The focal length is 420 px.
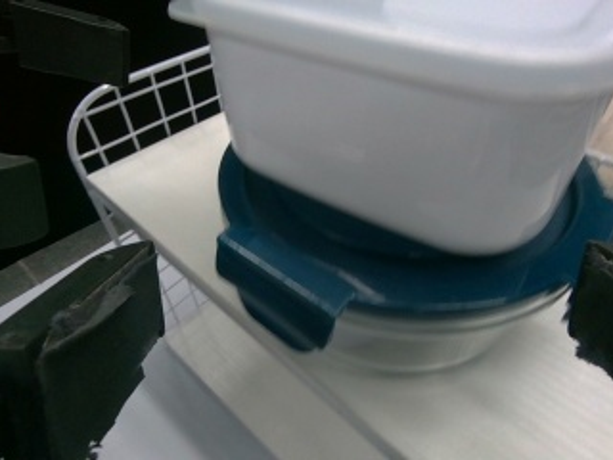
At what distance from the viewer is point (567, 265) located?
0.12m

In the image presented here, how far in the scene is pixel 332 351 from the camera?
17.9 centimetres

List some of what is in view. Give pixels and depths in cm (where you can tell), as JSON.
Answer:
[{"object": "blue clip lid", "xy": [307, 278], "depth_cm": 12.4}, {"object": "round glass bowl", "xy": [403, 345]}]

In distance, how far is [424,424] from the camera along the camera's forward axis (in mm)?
156

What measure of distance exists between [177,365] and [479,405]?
1.033 ft

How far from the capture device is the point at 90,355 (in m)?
0.06

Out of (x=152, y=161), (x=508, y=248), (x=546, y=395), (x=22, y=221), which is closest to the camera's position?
(x=22, y=221)

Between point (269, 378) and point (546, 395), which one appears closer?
point (546, 395)

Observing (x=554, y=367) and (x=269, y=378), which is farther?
(x=269, y=378)

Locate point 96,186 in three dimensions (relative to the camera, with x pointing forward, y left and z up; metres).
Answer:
(0.276, 0.135, 0.028)

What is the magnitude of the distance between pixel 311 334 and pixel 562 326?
0.13 metres

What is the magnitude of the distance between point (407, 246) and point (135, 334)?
0.277ft

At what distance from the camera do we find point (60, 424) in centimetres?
5.7

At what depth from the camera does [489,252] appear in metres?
0.13

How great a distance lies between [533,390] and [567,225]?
71 millimetres

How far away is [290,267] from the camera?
12.7cm

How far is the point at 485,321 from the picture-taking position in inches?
4.72

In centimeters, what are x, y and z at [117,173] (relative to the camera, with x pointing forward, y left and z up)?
(28.5, 12.5, 3.8)
